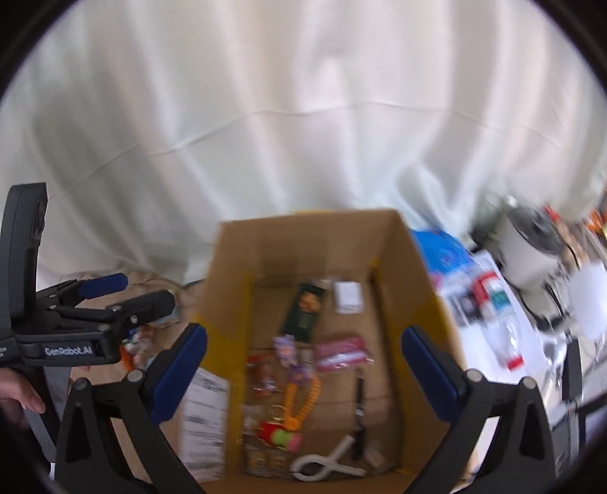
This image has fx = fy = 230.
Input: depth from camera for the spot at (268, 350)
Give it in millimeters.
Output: approximately 333 mm
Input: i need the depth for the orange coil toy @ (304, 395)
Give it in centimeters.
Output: approximately 28.9 cm
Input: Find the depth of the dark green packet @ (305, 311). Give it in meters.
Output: approximately 0.367 m
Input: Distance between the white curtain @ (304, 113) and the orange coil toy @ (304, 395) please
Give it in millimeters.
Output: approximately 393 mm
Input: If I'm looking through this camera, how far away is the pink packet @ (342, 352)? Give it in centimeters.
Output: approximately 31.7 cm
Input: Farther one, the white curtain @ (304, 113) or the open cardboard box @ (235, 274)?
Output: the open cardboard box
